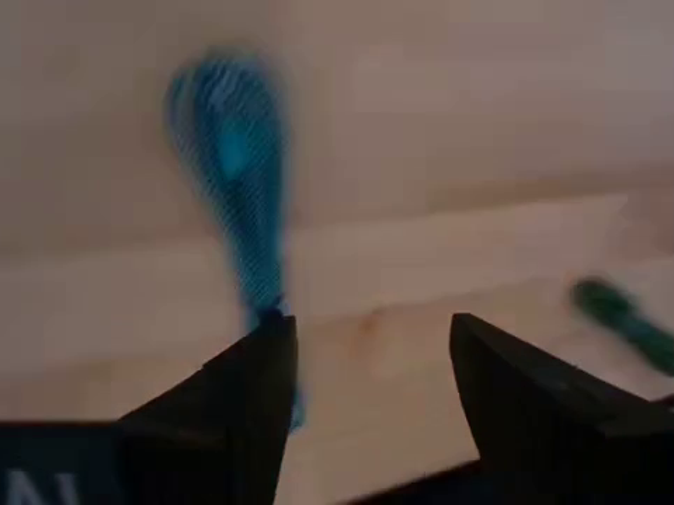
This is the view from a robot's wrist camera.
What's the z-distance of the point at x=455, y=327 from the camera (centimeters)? That's 10.2 cm.
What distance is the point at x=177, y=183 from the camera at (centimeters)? It's roughly 14.9 cm from the lens.
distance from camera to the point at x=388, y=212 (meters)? Looks like 0.185 m.
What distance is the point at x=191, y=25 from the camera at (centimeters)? The point at x=191, y=25 sits about 12.7 cm away.
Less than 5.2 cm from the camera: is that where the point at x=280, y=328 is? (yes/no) no
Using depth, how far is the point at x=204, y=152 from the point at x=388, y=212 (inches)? I get 3.0 in.
